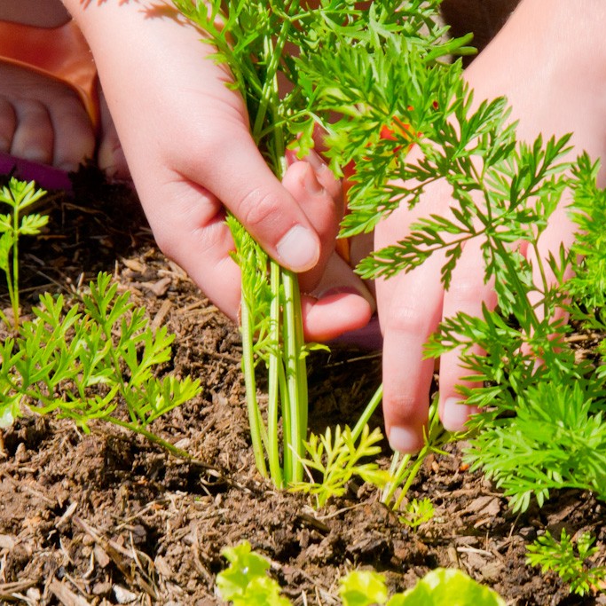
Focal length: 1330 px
By how much does the camera's distance to the surface at x=340, y=5 exceed its distance to the surface at x=413, y=79 in centimetres? Roughly is fine. Answer in JSON. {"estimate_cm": 9}
I need to know: is the young plant sprout near x=11, y=237 over 20 centimetres from the camera? Answer in JSON. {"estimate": true}
How far off is the surface at x=566, y=53 from whoever took this picture in centimetres? Roughly is fine. Answer in JSON. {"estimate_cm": 53}
